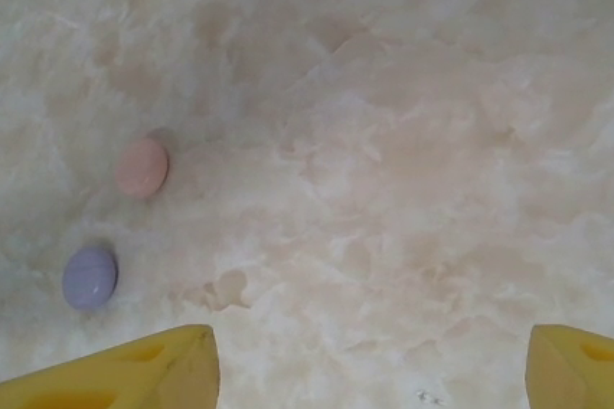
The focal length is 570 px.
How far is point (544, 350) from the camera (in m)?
0.086
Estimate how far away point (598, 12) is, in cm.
32.1
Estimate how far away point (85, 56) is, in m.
0.547
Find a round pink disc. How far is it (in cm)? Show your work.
Position in the image: (143, 162)
Edges: (129, 194), (156, 141)
Size in the image = √((156 - 129)² + (194 - 141)²) = 59 px
True size ≈ 4.6 cm
Distance from the camera = focal length × true size / size in the image = 570 × 4.6 / 59 = 44.4 cm
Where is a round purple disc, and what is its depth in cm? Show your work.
Position in the image: (88, 280)
Edges: (90, 245), (90, 308)
Size in the image = 308 - 245 = 63 px
True size ≈ 4.9 cm
Distance from the camera = focal length × true size / size in the image = 570 × 4.9 / 63 = 44.3 cm
